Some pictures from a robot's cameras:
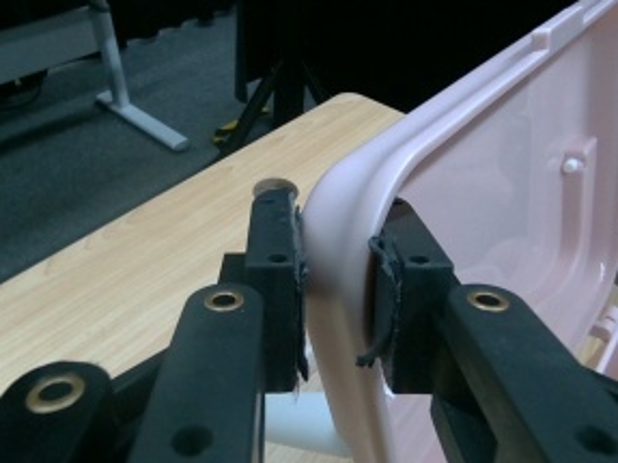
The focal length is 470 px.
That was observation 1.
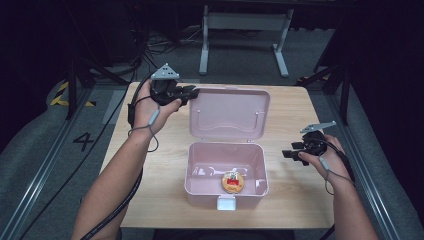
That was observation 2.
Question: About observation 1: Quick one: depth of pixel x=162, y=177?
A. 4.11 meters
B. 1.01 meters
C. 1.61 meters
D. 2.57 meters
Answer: C.

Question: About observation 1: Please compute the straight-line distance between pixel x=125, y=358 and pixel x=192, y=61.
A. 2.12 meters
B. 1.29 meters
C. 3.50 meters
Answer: A.

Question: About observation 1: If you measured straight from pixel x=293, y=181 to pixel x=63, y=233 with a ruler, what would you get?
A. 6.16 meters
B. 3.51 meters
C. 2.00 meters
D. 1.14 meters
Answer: D.

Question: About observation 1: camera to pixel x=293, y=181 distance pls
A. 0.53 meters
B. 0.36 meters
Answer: A.

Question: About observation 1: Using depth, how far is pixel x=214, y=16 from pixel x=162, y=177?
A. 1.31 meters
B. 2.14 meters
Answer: A.

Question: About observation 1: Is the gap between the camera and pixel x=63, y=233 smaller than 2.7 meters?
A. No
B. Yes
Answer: B.

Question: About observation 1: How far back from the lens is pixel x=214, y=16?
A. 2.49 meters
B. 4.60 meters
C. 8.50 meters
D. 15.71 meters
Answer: A.

